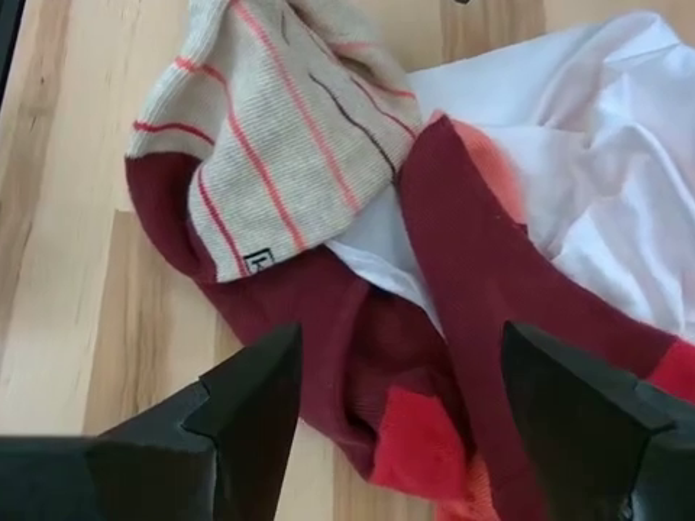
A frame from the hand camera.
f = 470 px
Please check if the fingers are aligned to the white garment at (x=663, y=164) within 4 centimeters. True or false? false
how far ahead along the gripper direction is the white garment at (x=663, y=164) approx. 0.042 meters
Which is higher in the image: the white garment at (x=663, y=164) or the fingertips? the white garment at (x=663, y=164)
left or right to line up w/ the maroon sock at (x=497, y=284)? right
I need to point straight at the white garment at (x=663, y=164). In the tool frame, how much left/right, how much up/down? 0.079 meters right, 0.035 meters up
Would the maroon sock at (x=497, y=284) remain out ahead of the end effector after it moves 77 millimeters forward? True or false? false
